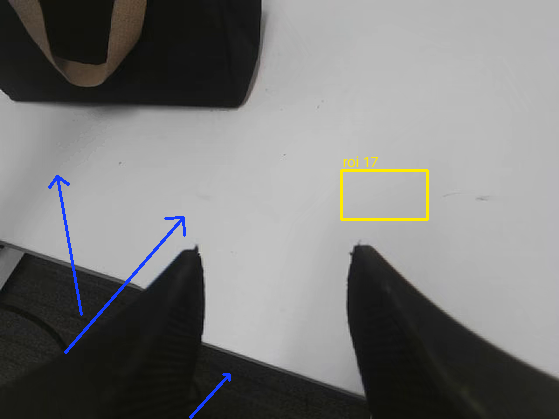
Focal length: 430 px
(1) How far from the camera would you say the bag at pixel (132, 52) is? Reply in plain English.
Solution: Roughly 37 centimetres from the viewpoint.
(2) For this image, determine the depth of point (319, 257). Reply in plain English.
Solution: Around 34 centimetres.
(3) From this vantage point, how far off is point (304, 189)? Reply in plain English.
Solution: Roughly 37 centimetres from the viewpoint.
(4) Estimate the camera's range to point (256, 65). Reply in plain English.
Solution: It's 44 centimetres away.
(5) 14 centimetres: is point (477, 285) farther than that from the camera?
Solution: Yes.
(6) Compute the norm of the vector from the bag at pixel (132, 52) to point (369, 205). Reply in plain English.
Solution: About 24 centimetres apart.
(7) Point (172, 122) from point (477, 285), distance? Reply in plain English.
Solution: ~30 centimetres
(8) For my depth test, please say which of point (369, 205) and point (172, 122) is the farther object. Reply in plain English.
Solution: Point (172, 122) is further away.
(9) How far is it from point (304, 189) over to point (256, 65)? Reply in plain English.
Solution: roughly 16 centimetres
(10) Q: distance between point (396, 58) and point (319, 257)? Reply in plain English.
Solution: Straight line: 23 centimetres.
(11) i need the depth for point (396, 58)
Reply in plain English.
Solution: Roughly 44 centimetres from the viewpoint.
